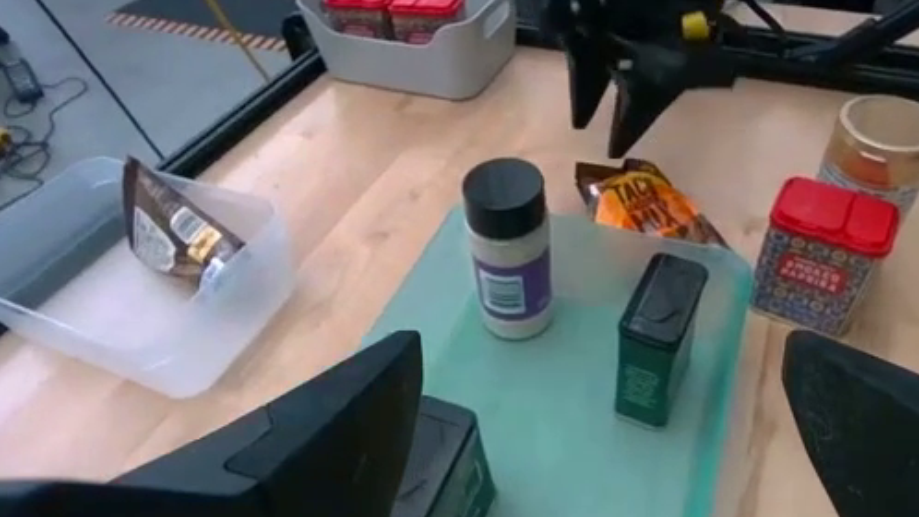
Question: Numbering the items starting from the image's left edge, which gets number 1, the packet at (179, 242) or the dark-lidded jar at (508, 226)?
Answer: the packet

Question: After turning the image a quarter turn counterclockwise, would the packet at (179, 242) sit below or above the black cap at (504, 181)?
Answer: below

